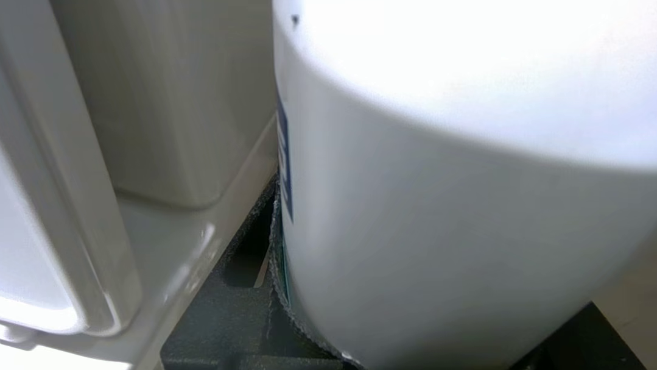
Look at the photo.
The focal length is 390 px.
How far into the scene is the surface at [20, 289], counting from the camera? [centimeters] approximately 17.2 centimeters
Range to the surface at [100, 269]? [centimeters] approximately 17.8 centimeters
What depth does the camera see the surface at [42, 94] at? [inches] approximately 5.2 inches
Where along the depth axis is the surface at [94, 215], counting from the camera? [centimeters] approximately 16.6 centimeters
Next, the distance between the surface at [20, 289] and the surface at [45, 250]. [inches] approximately 1.4 inches
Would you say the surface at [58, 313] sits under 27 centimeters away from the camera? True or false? true
